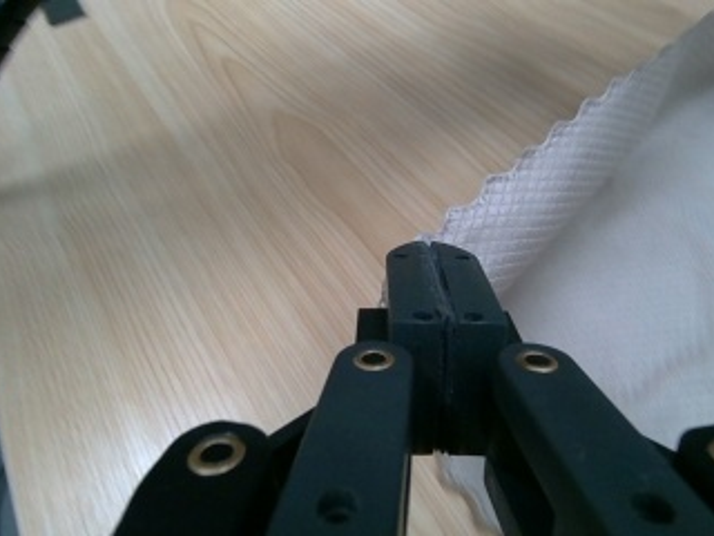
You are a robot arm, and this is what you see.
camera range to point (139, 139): 9.0 inches
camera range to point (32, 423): 6.0 inches
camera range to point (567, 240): 7.1 inches
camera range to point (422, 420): 3.2 inches
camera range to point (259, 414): 5.9 inches
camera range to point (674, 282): 6.5 inches
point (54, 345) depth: 6.7 inches
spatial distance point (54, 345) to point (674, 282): 8.5 inches
